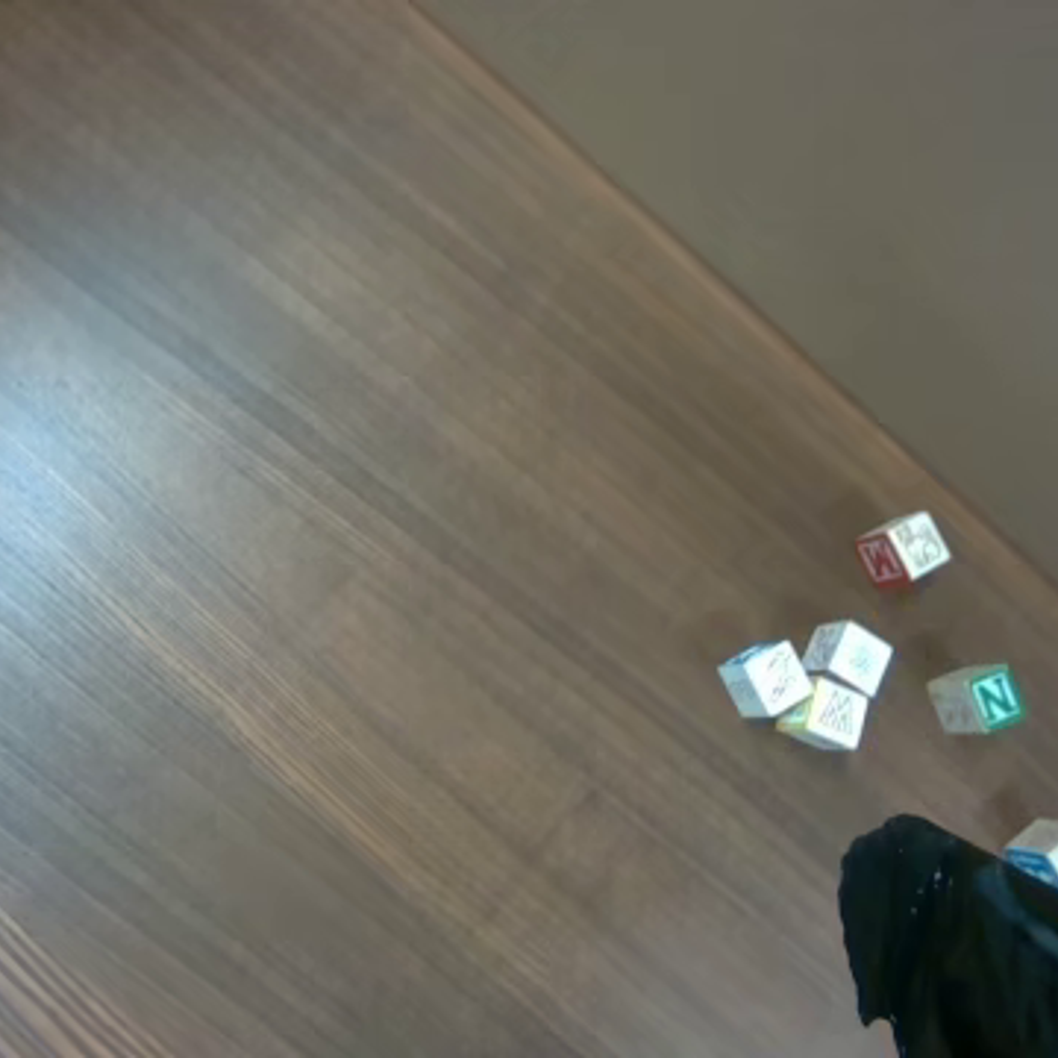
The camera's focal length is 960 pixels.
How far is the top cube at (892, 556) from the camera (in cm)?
51.0
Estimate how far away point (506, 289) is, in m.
0.544
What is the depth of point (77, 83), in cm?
51.8
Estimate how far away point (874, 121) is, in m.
0.457
